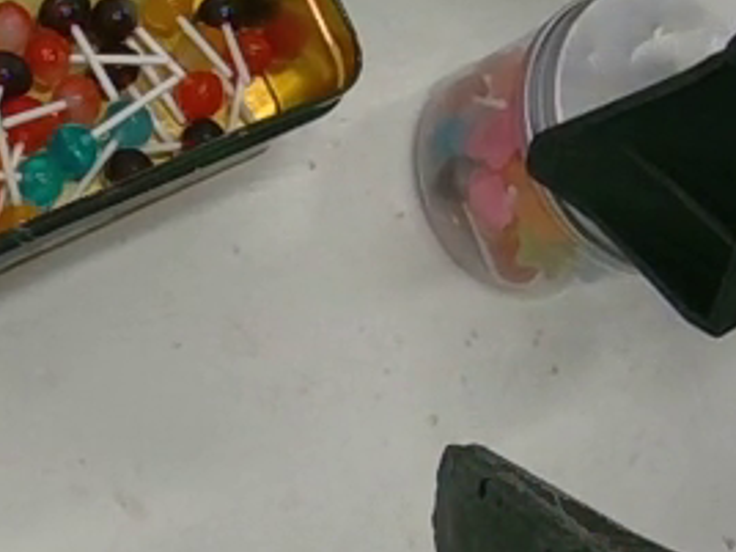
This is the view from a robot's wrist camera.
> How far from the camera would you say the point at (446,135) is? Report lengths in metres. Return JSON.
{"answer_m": 0.39}
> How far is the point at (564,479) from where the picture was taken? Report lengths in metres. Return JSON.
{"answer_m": 0.41}
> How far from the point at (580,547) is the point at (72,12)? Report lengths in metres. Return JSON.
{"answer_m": 0.27}
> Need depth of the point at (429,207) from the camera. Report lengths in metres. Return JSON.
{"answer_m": 0.40}
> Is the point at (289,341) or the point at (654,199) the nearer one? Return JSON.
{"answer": "point at (654,199)"}
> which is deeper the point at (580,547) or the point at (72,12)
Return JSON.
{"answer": "point at (72,12)"}
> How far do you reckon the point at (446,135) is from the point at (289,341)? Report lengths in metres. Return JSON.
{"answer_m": 0.08}
